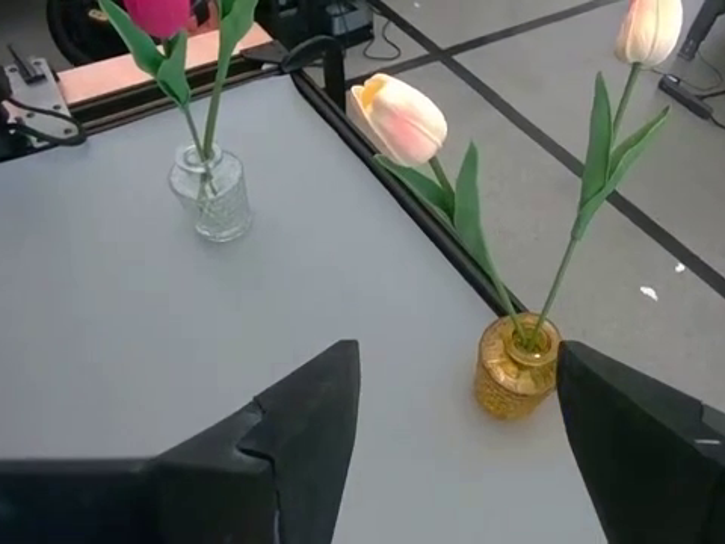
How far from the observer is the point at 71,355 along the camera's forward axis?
473 mm

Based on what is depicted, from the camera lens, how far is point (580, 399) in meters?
0.088

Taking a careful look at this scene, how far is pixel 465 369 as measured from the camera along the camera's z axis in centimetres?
44.8

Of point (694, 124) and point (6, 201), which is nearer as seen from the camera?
point (6, 201)

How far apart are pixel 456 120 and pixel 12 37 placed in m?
1.986

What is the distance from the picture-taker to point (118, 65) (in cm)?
74.1

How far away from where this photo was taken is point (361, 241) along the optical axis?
54.1 cm

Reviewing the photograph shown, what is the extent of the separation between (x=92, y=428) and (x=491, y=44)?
7.944ft

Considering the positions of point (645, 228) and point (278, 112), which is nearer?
point (278, 112)

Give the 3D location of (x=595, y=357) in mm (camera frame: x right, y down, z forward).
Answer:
(45, 16, 90)

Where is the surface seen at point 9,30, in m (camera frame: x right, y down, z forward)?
(-1.561, -1.074, 2.344)

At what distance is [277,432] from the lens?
0.065 m

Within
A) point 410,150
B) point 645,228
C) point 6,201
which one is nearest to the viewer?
point 410,150

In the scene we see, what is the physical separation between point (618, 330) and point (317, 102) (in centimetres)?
118.9

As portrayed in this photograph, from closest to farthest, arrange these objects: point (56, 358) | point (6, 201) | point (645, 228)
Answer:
1. point (56, 358)
2. point (6, 201)
3. point (645, 228)

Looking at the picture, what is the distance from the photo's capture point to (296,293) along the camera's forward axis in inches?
19.92

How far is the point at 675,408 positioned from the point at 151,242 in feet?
1.813

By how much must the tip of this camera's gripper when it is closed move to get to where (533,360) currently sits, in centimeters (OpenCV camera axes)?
(10.6, 4.7, 24.6)

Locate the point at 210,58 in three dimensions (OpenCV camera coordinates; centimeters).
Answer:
(-21.9, -31.2, 73.7)

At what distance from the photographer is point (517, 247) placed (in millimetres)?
1602

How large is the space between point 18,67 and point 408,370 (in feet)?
2.208

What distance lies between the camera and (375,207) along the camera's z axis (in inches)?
22.37

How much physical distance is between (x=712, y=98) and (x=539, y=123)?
2.809 ft

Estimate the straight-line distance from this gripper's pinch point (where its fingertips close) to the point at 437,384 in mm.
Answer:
347

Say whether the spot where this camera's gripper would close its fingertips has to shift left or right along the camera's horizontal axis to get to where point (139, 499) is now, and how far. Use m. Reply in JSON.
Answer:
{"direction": "left", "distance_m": 0.038}

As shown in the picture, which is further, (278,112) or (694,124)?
(694,124)

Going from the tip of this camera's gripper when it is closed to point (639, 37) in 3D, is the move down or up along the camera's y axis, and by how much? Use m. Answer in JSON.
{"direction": "up", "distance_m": 0.155}
